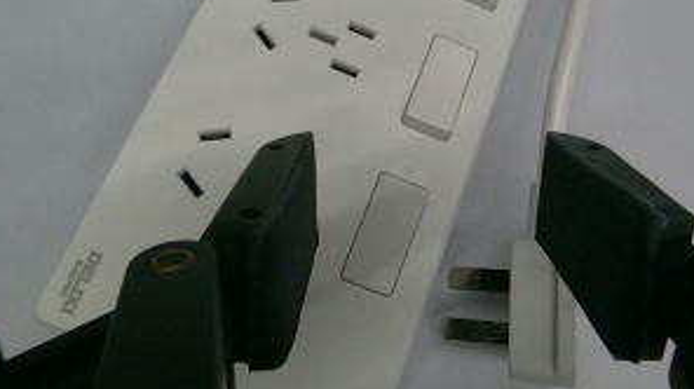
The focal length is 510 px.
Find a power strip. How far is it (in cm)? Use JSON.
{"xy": [348, 43], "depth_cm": 14.3}
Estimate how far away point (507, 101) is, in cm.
17.3
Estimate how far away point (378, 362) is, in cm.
12.4
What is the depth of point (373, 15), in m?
0.146
